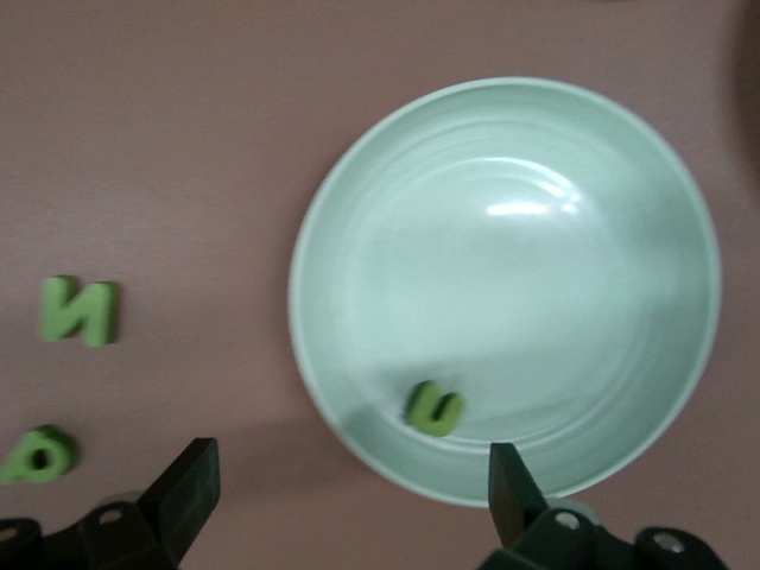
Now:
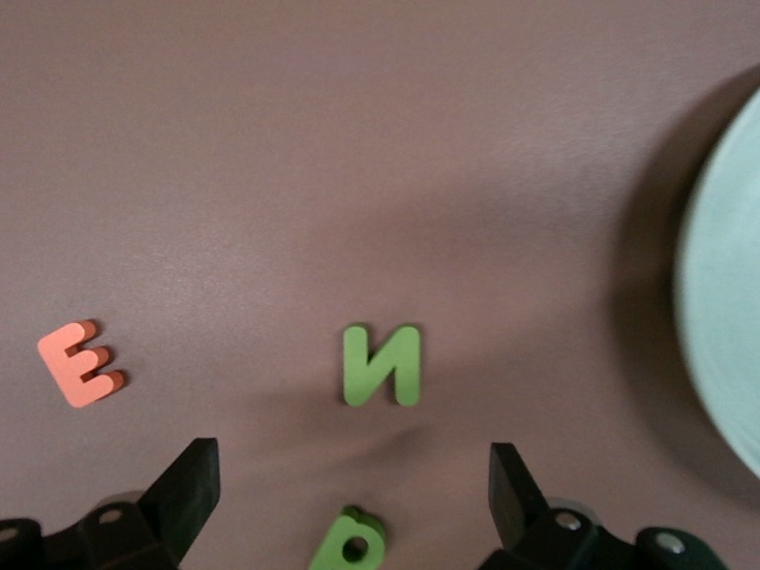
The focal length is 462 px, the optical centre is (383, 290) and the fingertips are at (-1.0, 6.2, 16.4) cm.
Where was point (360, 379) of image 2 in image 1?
[54, 320]
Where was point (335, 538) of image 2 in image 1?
[24, 449]
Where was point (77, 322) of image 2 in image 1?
out of view
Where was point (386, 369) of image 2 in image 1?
[78, 315]
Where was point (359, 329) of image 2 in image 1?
[58, 280]
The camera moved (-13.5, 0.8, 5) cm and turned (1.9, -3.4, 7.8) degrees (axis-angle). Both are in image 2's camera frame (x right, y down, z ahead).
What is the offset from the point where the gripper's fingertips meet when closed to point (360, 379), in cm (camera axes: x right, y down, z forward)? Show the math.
Same point in image 1: (54, 320)
Lens distortion: small
Without the rotation = (54, 320) rotated by (-1.9, 3.4, -7.8) degrees = (100, 375)
Parallax in x = 100 - 360 = -260 px
Pixels from centre = 100 - 383 = -283 px
Depth = (focal length * move right - pixels from centre * move ahead) / parallax = (462 * (-13.5) - (-283) * 5) / (-260) = (-6237 - (-1415)) / (-260) = -4822 / (-260) = 18.5 cm
Right of the camera = (x - centre x) * depth / focal length = (360 - 383) * 18.5 / 462 = -0.9 cm
Down from the camera = (y - centre y) * depth / focal length = (379 - 290) * 18.5 / 462 = 3.6 cm
From the fingertips = (right, down, depth) - fingertips = (-0.9, 3.6, 18.5) - (-1.0, 6.2, 16.4) = (0.1, -2.6, 2.1) cm
Between the fingers? no
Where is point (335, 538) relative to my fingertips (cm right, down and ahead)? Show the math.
Same point in image 1: (24, 449)
Lens distortion: small
Without the rotation = (24, 449) rotated by (-1.9, 3.4, -7.8) degrees = (86, 504)
Parallax in x = 86 - 335 = -249 px
Pixels from centre = 86 - 383 = -297 px
Depth = (focal length * move right - pixels from centre * move ahead) / parallax = (462 * (-13.5) - (-297) * 5) / (-249) = (-6237 - (-1485)) / (-249) = -4752 / (-249) = 19.1 cm
Right of the camera = (x - centre x) * depth / focal length = (335 - 383) * 19.1 / 462 = -2.0 cm
Down from the camera = (y - centre y) * depth / focal length = (538 - 290) * 19.1 / 462 = 10.3 cm
From the fingertips = (right, down, depth) - fingertips = (-2.0, 10.3, 19.1) - (-1.0, 6.2, 16.4) = (-1.0, 4.1, 2.7) cm
Between the fingers? no
